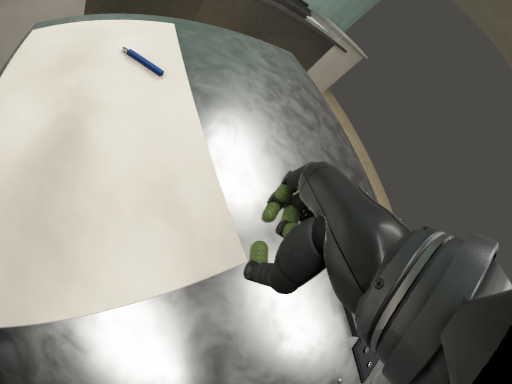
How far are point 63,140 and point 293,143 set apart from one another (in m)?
0.449

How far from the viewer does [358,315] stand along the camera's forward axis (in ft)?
0.199

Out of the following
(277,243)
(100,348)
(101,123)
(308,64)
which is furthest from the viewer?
(308,64)

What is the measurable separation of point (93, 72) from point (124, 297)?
355 millimetres

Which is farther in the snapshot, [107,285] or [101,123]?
[101,123]

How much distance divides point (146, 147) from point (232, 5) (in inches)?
74.42

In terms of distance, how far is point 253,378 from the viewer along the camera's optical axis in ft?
0.662

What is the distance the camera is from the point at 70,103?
18.3cm

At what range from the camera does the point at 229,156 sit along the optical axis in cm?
33.6

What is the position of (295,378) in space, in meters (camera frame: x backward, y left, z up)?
(-0.229, -0.068, -0.321)

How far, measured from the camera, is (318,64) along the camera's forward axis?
2.379 m

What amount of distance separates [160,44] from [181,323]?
0.524 metres

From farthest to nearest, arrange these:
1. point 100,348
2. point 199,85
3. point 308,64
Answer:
point 308,64, point 199,85, point 100,348

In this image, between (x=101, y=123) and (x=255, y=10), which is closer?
(x=101, y=123)

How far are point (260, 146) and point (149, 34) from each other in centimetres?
39.1

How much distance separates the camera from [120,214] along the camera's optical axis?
0.190m

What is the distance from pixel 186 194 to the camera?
24.6cm

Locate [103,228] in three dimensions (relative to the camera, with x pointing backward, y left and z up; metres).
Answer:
(-0.173, 0.170, -0.041)

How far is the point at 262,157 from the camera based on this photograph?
0.378 m

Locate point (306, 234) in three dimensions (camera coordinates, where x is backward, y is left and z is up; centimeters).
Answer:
(-9.6, -2.5, -2.1)

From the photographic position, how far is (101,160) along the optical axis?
0.195 meters

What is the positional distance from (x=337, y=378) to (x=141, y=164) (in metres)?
0.543
